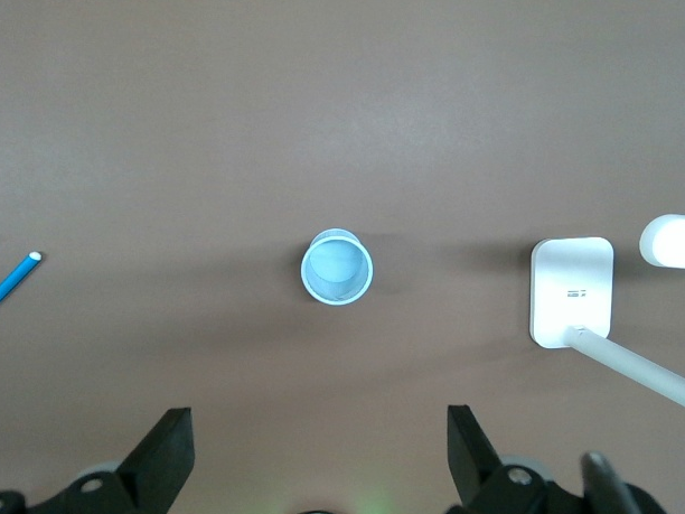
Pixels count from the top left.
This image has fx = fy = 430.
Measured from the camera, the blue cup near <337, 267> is 635 mm away.
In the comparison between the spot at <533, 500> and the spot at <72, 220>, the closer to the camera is the spot at <533, 500>.
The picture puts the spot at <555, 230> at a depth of 642 mm.
